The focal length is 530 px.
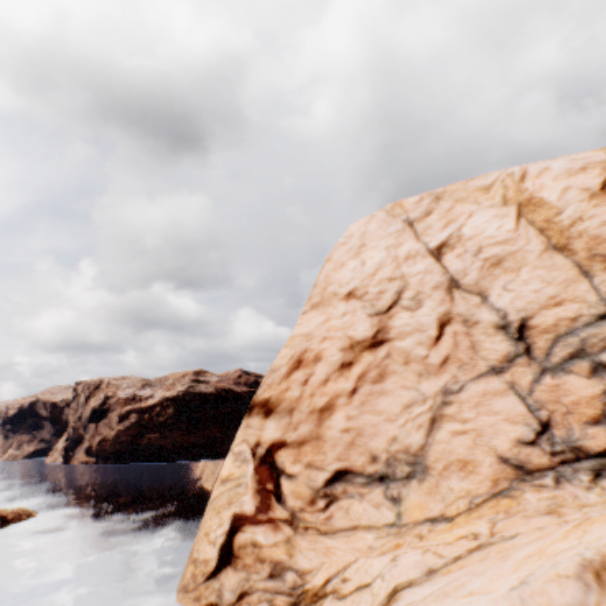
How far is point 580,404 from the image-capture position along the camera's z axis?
1253 inches

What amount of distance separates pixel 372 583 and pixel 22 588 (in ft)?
74.2

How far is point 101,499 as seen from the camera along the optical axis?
57367 mm

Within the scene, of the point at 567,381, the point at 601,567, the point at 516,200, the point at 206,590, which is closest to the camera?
the point at 601,567

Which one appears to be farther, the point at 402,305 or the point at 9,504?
the point at 9,504

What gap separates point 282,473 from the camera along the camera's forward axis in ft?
124

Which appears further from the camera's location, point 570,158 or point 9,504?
point 9,504

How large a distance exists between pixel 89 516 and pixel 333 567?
32702 millimetres

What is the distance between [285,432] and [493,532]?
16701 mm

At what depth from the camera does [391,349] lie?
132 ft

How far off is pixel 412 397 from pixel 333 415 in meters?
5.72

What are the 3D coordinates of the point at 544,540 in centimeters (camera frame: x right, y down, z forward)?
(804, 823, 1890)

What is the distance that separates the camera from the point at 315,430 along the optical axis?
38.8 meters

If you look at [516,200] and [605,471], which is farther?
[516,200]

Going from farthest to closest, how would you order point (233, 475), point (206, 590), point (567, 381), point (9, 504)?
point (9, 504), point (233, 475), point (567, 381), point (206, 590)

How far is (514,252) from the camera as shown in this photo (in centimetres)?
3841

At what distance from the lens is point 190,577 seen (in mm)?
29291

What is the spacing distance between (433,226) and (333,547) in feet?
85.4

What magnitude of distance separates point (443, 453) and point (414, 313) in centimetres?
1117

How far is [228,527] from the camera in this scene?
101 ft

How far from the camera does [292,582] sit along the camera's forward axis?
28190 mm

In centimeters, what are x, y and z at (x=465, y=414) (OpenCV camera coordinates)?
(984, 717, 3450)

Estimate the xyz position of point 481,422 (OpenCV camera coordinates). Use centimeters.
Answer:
(1054, 746, 3360)
